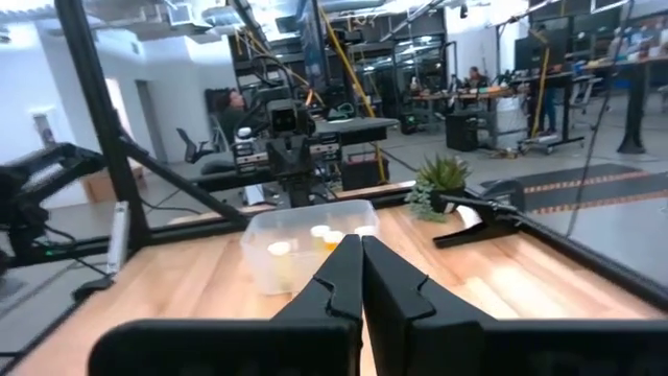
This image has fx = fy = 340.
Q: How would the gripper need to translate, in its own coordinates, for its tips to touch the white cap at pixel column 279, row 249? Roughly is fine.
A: 8 cm left, 18 cm down and 31 cm forward
